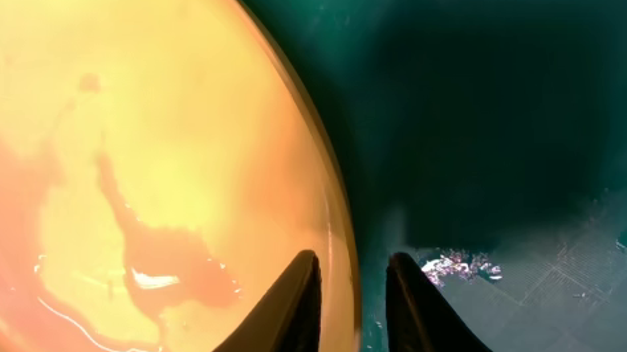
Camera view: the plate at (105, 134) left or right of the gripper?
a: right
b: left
b
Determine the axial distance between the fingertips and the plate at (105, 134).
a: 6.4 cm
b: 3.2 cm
b
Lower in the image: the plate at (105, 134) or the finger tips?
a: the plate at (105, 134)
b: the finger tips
b
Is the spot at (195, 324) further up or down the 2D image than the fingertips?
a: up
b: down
b
